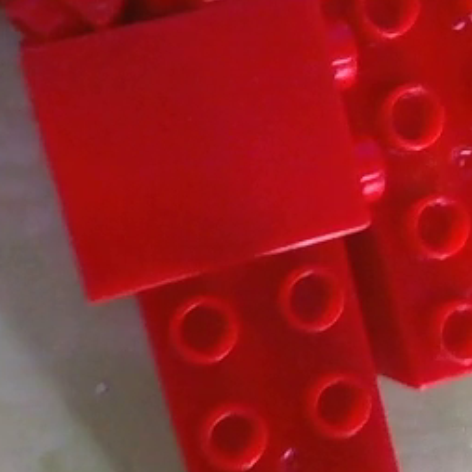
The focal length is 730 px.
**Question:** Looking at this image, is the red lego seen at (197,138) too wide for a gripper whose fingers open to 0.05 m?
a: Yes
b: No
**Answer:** b

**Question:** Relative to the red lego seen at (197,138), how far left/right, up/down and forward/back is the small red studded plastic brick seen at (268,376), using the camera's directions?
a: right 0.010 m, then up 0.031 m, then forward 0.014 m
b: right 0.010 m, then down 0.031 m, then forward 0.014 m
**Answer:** b

